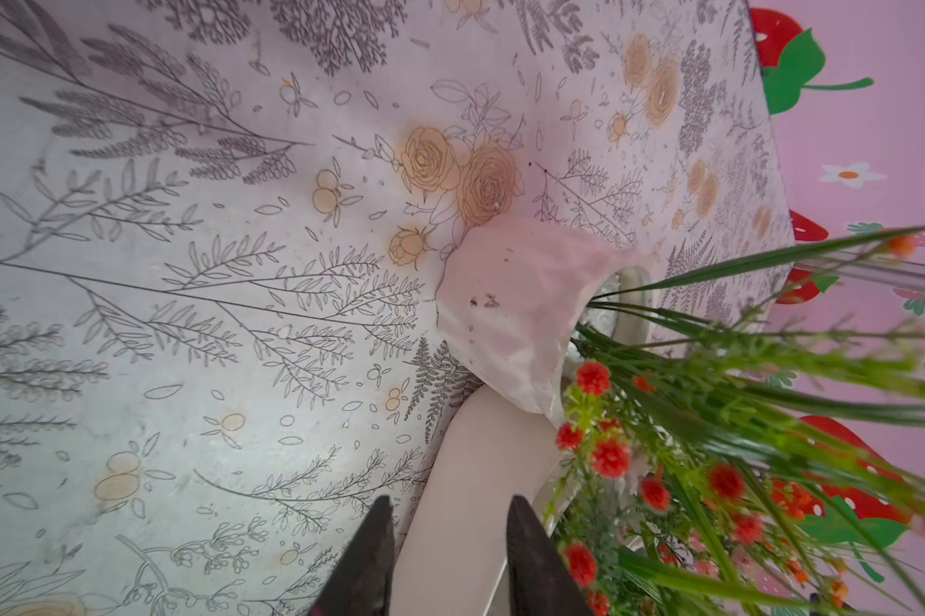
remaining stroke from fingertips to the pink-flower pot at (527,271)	85 mm.
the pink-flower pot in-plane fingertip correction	Right by 31 mm, up by 28 mm.
